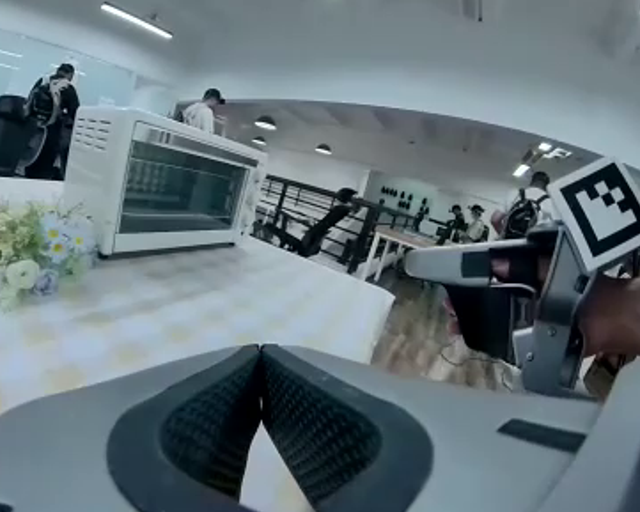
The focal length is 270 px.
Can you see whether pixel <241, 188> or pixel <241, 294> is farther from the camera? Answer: pixel <241, 188>
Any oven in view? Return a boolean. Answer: true
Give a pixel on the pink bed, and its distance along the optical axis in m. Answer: pink bed not visible
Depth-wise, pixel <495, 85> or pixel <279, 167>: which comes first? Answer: pixel <495, 85>
